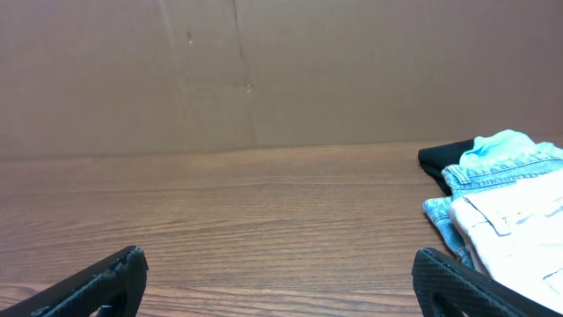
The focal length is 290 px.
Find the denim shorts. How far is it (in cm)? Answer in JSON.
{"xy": [486, 175], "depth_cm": 36.6}
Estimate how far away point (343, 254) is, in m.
0.34
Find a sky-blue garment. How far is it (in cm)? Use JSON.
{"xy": [508, 142], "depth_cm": 43.5}
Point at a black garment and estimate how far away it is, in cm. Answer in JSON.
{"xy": [438, 157], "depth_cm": 46.2}
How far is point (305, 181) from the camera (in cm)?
49.9
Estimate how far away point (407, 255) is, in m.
0.33
